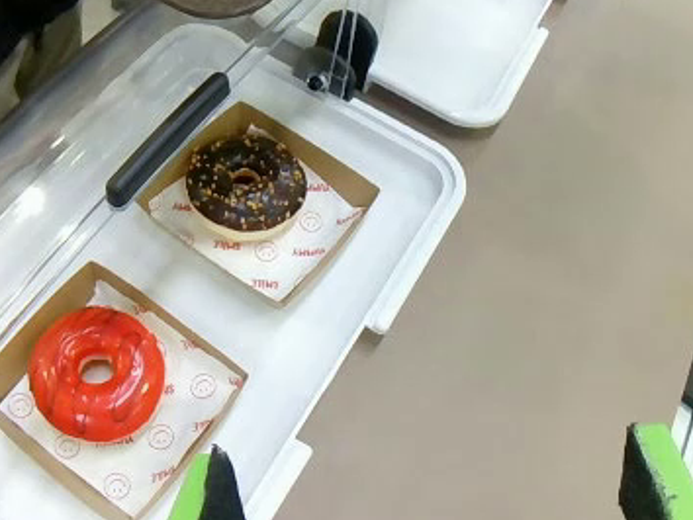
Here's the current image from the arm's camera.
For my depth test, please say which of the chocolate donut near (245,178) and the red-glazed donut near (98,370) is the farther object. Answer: The chocolate donut
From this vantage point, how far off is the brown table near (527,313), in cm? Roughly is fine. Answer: Around 56 centimetres
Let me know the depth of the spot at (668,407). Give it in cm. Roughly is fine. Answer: Around 54 centimetres
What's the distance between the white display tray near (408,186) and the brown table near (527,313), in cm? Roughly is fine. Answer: Around 14 centimetres
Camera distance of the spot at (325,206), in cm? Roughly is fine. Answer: Around 56 centimetres
